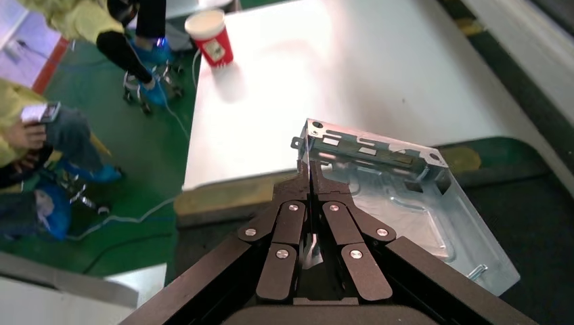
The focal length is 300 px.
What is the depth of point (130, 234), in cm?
142.8
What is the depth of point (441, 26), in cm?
63.0
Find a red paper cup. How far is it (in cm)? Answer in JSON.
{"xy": [206, 30], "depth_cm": 59.6}
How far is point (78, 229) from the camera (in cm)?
152.3
